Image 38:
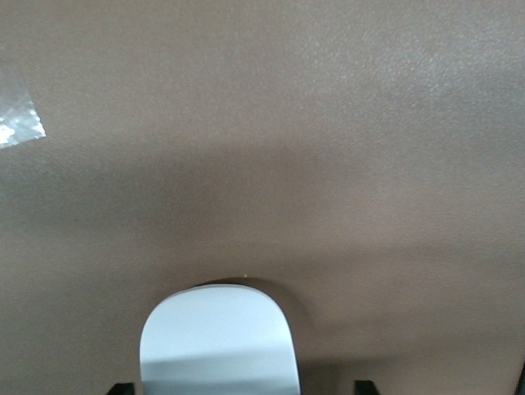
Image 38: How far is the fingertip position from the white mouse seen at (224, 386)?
About 23 millimetres.
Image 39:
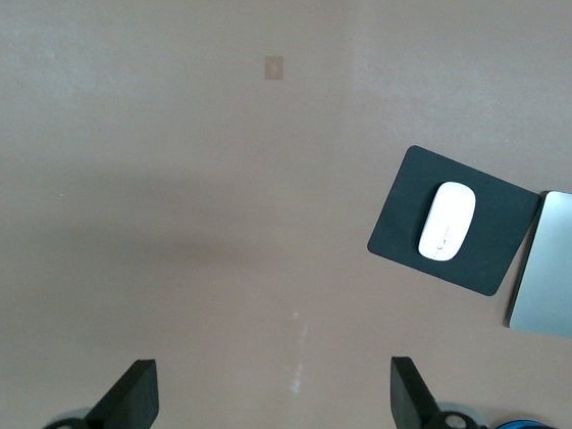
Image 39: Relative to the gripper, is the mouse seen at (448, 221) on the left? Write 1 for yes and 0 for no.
0
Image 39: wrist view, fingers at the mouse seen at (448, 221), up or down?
Up from the camera's view.
